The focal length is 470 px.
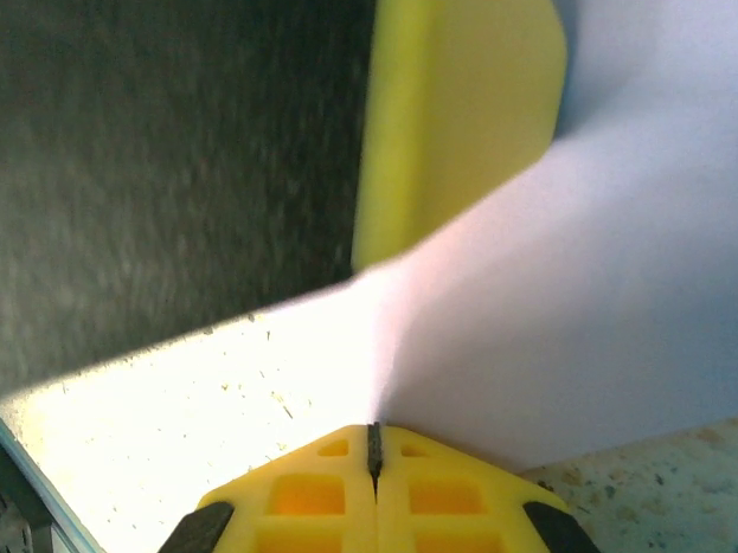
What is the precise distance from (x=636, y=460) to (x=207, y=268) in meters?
0.064

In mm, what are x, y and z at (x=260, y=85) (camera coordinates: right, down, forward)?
(-8, -13, 33)

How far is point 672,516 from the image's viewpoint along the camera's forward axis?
6.3 cm

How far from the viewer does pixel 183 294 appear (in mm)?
36

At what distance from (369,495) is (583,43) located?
6.8 cm

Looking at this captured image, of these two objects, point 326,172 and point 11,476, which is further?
point 11,476

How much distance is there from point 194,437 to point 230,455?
1.8 cm

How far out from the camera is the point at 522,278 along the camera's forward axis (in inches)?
2.81

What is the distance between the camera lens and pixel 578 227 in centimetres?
6.5

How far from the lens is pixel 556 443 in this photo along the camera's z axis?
2.83 inches

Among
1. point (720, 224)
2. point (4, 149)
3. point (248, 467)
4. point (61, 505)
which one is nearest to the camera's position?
point (4, 149)

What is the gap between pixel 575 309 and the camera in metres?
0.067

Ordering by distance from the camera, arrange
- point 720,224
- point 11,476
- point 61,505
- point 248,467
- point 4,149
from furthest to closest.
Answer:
point 11,476, point 61,505, point 248,467, point 720,224, point 4,149

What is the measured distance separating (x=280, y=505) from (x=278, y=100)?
5.9 centimetres

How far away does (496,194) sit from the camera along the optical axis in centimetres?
7.2

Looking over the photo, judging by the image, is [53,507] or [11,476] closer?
[53,507]

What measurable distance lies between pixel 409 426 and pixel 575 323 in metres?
0.038

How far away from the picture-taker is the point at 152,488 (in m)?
0.167

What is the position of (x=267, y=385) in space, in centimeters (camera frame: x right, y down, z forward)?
(-2.5, 2.7, 11.5)

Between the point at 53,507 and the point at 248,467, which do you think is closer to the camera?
the point at 248,467

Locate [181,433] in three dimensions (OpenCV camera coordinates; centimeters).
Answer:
(-6.0, 5.0, 14.7)

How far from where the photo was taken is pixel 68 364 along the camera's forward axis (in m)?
0.036

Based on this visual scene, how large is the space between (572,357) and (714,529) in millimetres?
28
